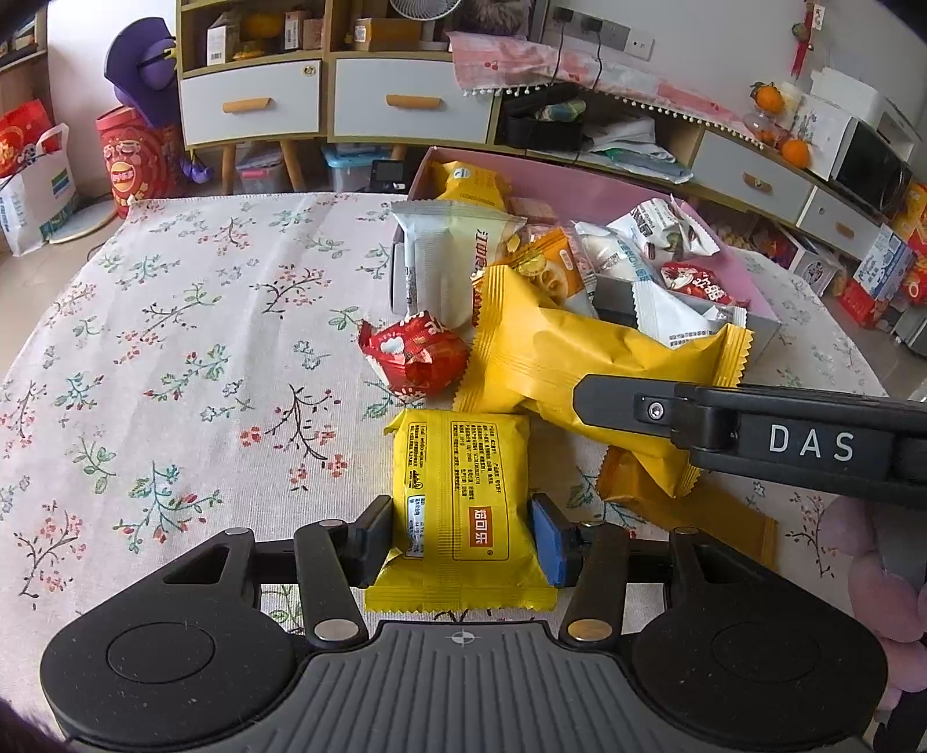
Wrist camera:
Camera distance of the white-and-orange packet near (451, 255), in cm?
19.3 centimeters

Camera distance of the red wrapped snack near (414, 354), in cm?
18.2 centimeters

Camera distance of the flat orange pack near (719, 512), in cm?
17.7 centimeters

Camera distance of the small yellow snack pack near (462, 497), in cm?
13.9 centimeters

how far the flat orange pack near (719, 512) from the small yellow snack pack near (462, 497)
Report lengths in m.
0.130 meters

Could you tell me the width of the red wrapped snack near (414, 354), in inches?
1.7 inches

